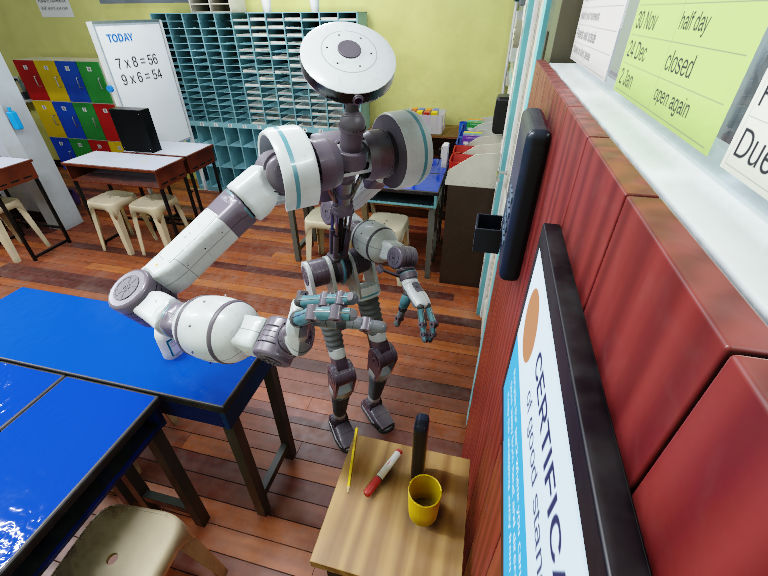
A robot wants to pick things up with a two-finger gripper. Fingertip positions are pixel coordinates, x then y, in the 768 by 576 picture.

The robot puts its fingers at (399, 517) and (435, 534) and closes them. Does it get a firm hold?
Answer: No

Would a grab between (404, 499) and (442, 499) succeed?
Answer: No

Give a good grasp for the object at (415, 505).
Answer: [[401, 507], [445, 514]]

